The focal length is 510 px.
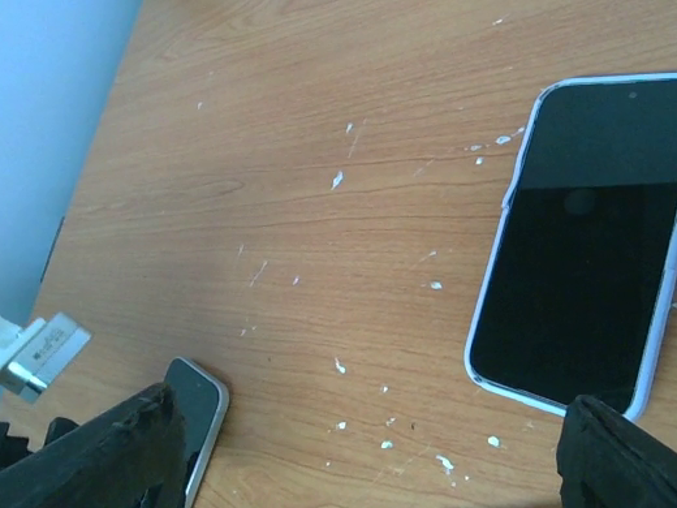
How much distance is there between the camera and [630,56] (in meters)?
0.231

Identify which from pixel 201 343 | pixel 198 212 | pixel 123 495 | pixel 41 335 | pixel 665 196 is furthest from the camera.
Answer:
pixel 198 212

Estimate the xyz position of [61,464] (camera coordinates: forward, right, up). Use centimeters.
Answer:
(6.6, -3.5, -2.6)

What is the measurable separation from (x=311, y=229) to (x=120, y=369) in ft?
0.717

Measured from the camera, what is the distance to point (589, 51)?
246mm

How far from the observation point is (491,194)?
0.259 metres

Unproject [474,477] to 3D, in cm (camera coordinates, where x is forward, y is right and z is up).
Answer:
(22.4, 6.0, -9.8)

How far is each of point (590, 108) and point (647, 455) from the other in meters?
0.198

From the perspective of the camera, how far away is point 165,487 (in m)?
0.095

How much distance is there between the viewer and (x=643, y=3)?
0.234 meters

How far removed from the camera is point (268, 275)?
350mm

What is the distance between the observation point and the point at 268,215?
0.369 metres

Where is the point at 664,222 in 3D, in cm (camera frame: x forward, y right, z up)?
(19.3, 12.9, 1.3)

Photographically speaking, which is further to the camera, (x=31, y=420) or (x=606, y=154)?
(x=31, y=420)

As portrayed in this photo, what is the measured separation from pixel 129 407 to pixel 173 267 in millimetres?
360

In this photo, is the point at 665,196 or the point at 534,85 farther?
the point at 534,85

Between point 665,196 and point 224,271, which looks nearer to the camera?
point 665,196

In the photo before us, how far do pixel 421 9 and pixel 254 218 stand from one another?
0.186m

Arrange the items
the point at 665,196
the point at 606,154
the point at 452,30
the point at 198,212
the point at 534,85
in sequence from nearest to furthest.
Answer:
the point at 665,196, the point at 606,154, the point at 534,85, the point at 452,30, the point at 198,212

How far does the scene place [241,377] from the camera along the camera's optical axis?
0.338 meters

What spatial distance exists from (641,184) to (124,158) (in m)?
0.504

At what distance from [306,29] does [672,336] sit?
1.133 feet

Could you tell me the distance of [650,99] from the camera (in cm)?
21.0
